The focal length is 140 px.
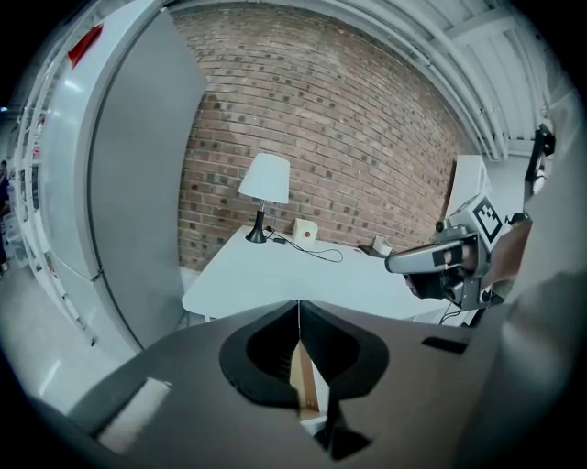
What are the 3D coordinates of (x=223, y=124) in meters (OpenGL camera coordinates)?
(-0.402, 0.595, -0.587)

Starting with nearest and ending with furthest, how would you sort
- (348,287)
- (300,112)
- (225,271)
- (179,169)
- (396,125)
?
1. (225,271)
2. (348,287)
3. (179,169)
4. (300,112)
5. (396,125)

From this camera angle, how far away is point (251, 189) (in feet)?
1.577

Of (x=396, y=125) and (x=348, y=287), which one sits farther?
(x=396, y=125)

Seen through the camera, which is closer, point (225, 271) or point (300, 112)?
point (225, 271)

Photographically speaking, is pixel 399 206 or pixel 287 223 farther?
pixel 399 206

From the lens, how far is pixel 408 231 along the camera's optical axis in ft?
3.359

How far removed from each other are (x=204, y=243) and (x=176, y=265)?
0.780 ft

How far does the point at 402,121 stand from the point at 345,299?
1255mm

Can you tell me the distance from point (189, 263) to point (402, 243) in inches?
66.25

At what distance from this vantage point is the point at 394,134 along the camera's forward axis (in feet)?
2.424

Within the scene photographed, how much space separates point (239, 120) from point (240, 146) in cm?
15.0

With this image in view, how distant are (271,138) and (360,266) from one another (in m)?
0.816

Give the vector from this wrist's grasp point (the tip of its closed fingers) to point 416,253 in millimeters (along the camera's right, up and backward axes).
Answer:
(145, 27, -34)

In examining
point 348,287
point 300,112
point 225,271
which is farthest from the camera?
point 300,112

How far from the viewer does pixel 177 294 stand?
708 mm

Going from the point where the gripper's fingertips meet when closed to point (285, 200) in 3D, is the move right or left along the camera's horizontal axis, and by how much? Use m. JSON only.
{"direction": "left", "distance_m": 0.056}

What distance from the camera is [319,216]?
847mm

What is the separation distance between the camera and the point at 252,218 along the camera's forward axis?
2.571 feet

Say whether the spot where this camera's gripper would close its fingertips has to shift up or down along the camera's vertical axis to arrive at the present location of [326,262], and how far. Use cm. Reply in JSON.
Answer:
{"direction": "down", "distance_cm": 7.6}

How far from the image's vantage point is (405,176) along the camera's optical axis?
85.4 cm

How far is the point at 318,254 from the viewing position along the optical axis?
2.181 ft

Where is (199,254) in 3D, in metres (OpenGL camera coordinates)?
(-0.639, -0.139, -0.793)

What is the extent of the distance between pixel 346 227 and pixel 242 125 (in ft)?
2.879

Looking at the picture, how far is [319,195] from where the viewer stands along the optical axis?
0.805 meters

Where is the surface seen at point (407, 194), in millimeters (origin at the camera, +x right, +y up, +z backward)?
(872, 304, -907)

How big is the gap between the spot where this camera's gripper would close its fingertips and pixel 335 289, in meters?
0.356
